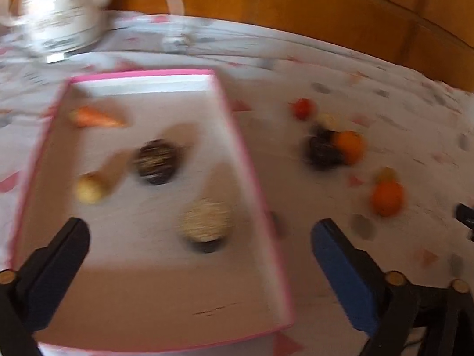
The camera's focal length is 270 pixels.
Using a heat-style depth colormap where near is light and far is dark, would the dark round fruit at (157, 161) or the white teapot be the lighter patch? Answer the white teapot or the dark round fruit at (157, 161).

the dark round fruit

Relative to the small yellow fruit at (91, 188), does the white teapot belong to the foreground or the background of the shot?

the background

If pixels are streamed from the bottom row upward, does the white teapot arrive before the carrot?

no

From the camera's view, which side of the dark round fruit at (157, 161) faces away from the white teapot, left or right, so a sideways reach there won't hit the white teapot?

right

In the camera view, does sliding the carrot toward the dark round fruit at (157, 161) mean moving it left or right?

right

